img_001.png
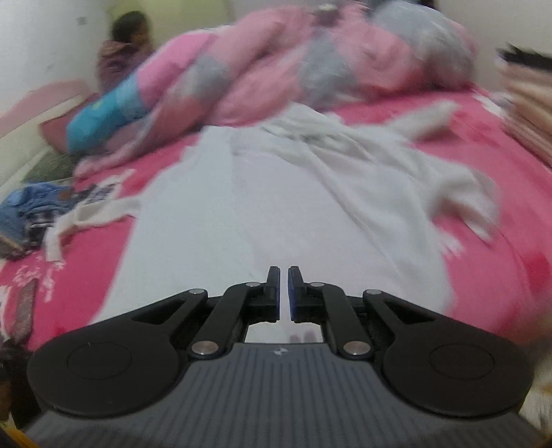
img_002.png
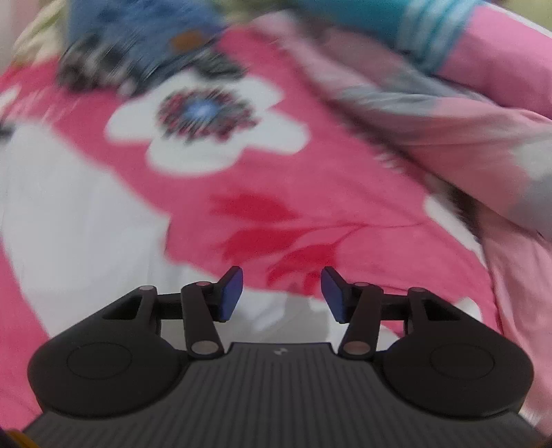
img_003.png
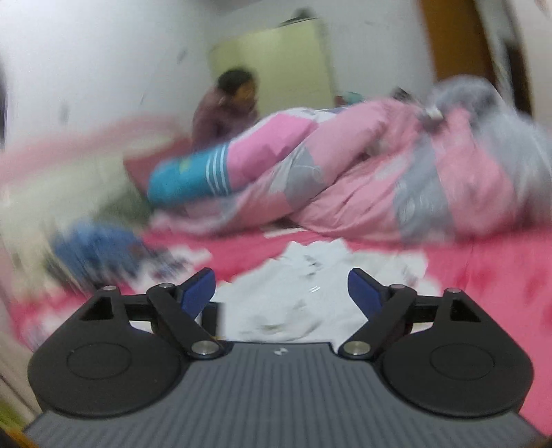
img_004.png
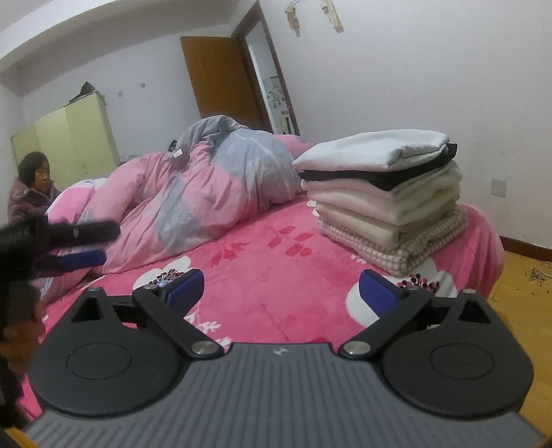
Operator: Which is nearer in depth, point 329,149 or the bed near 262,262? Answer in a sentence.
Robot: The nearer one is point 329,149.
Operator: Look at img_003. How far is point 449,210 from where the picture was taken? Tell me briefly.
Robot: Somewhere near 496 mm.
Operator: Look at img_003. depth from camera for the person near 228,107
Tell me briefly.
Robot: Somewhere near 1177 mm.
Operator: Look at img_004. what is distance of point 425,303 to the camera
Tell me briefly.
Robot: Maybe 72 mm.
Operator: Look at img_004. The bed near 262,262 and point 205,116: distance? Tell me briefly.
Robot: About 2178 mm apart.
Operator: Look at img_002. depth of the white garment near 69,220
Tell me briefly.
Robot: Roughly 171 mm.
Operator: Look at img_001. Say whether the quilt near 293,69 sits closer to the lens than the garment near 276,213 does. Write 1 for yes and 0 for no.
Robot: 0
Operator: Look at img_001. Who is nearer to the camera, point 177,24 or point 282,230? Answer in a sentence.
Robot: Point 282,230 is nearer.
